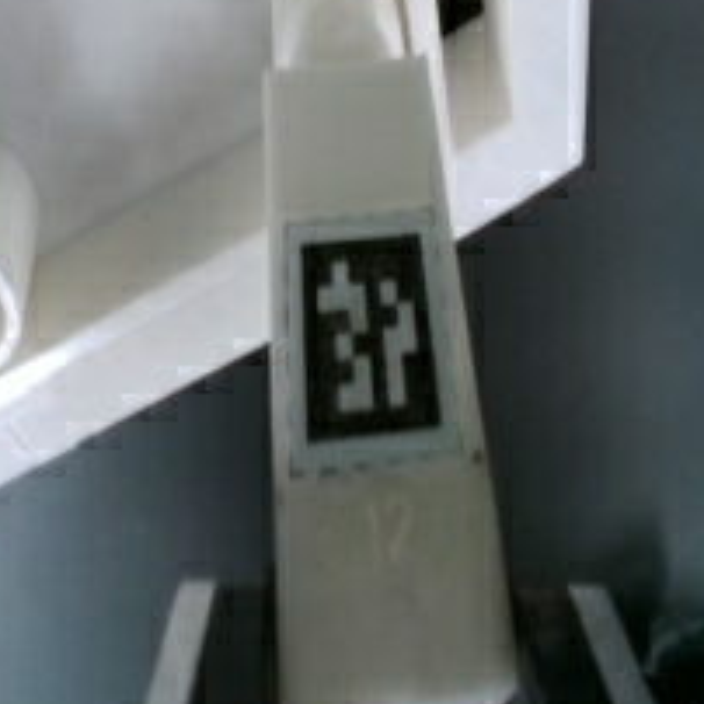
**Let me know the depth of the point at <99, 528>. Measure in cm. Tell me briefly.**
From the viewpoint of this photo, the point at <99, 528> is 26.2 centimetres away.

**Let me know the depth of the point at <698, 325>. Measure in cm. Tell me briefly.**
From the viewpoint of this photo, the point at <698, 325> is 25.6 centimetres away.

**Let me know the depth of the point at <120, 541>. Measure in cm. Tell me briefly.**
From the viewpoint of this photo, the point at <120, 541> is 27.0 centimetres away.

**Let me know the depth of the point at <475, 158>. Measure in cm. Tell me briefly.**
From the viewpoint of this photo, the point at <475, 158> is 15.2 centimetres away.

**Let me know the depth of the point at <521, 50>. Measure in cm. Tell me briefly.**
From the viewpoint of this photo, the point at <521, 50> is 13.9 centimetres away.

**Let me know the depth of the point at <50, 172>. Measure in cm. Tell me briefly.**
From the viewpoint of this photo, the point at <50, 172> is 16.4 centimetres away.

